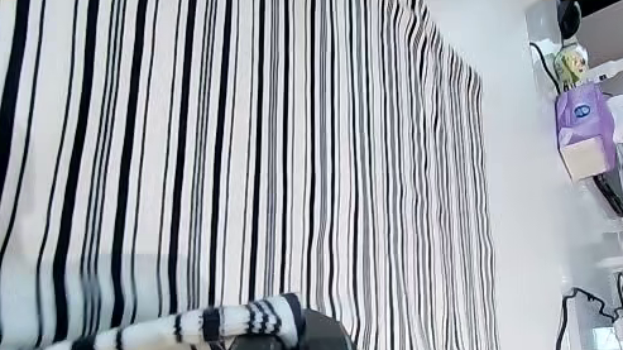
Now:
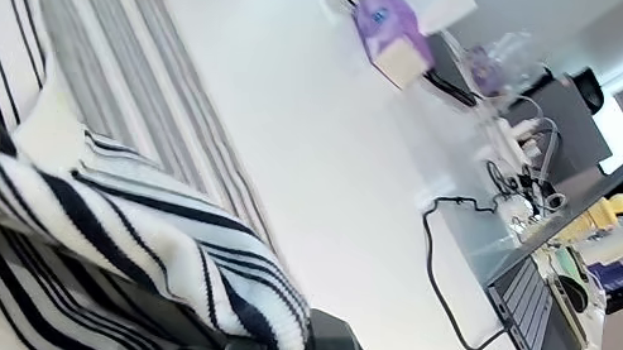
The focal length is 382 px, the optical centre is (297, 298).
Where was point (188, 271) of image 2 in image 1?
moved
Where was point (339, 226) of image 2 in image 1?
[508, 278]
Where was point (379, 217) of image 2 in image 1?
[534, 284]
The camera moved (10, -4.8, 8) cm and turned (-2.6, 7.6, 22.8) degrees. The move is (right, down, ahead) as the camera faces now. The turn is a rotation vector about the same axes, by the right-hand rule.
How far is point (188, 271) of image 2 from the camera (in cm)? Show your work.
Same point in image 1: it moved, so can't triangulate
Depth ≈ 8.1 cm
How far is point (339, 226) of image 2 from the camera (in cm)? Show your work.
Same point in image 1: (508, 278)
Lens distortion: small
Corrected for the turn = (508, 278) rotated by (2.6, -7.6, -22.8) degrees = (423, 196)
Parallax in x = 423 − 339 = 84 px
Pixels from centre = 423 − 297 = 126 px
Depth = (focal length × move right − pixels from centre × move ahead) ÷ parallax = (382 × 10 − 126 × 8) ÷ 84 = (3820 − 1008) ÷ 84 = 2812 ÷ 84 = 33.5 cm
